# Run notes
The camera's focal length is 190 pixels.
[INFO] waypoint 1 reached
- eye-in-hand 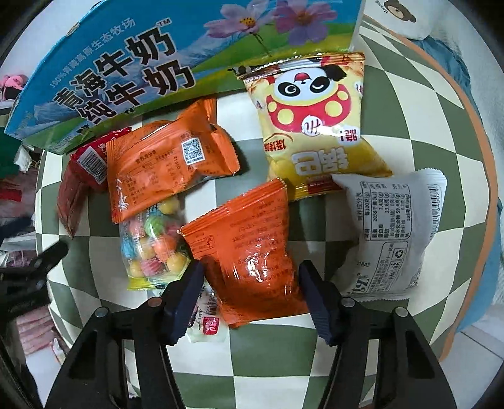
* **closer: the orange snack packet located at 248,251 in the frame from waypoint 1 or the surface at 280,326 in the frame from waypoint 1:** The orange snack packet located at 248,251 in the frame from waypoint 1
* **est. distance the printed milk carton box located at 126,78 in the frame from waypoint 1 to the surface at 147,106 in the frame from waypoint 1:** 42 mm
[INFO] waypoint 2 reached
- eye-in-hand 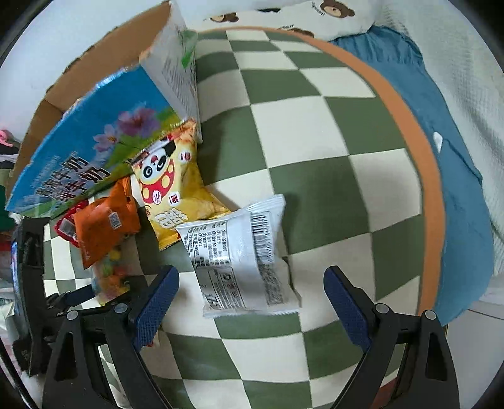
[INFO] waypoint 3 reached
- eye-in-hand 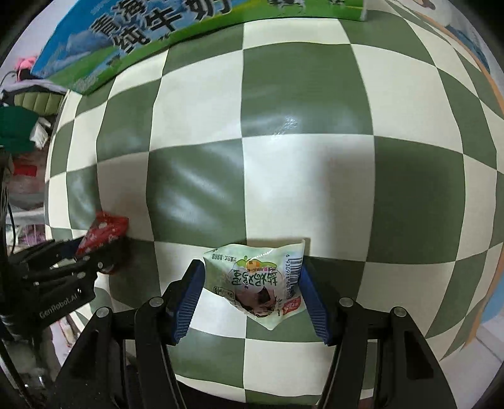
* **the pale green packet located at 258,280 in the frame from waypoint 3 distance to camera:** 115 mm
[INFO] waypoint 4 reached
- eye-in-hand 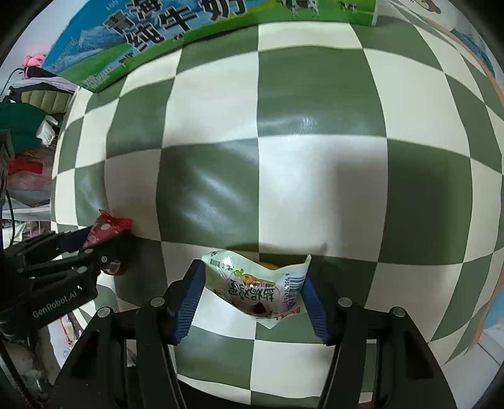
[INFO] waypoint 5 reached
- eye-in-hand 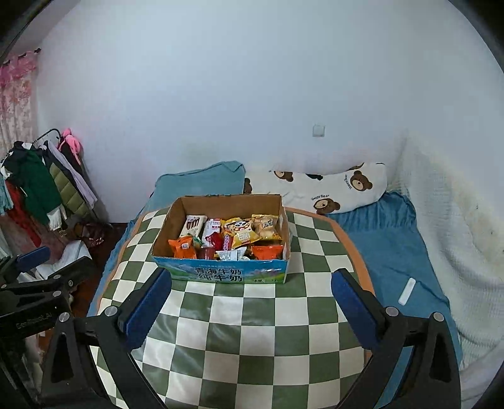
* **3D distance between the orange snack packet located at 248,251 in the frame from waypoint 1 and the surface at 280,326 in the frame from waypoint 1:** 73 mm
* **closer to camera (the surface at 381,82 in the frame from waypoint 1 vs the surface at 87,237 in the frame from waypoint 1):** The surface at 381,82 in the frame from waypoint 1
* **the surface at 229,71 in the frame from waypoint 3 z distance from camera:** 126 mm
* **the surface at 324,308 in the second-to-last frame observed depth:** 75 mm
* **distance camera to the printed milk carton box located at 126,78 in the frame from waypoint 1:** 92 mm
